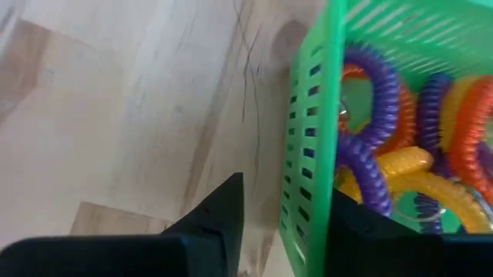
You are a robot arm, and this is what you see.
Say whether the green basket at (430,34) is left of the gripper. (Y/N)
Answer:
N
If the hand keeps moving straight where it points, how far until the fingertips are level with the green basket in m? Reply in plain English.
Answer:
About 0.018 meters, forward only.
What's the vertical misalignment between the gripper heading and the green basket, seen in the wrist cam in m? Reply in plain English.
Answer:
Shift 0.060 meters up to line up.
